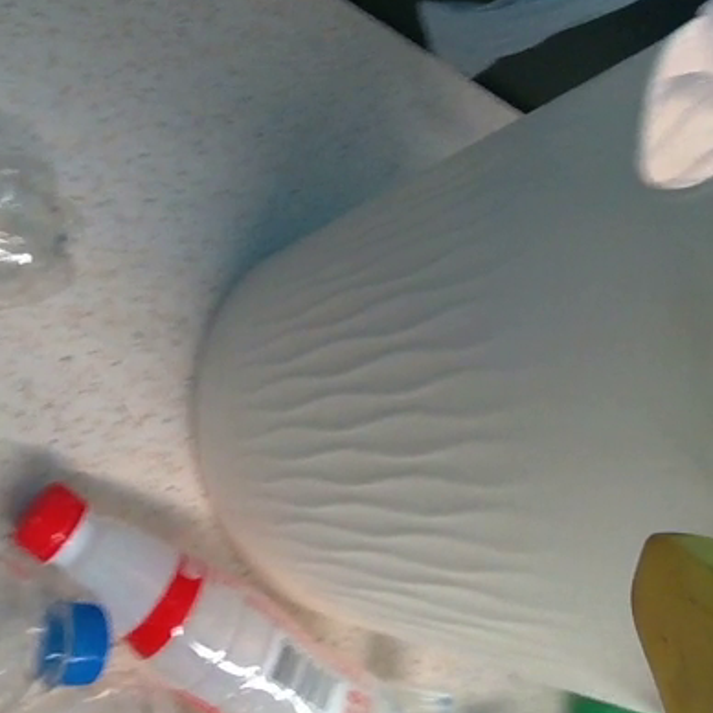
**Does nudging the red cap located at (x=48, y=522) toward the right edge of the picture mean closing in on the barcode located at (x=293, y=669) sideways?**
yes

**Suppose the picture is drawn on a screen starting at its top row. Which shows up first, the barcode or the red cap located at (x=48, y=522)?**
the red cap

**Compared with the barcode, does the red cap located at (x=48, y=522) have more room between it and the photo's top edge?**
no

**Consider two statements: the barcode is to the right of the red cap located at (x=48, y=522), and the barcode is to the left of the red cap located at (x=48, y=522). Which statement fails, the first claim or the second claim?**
the second claim

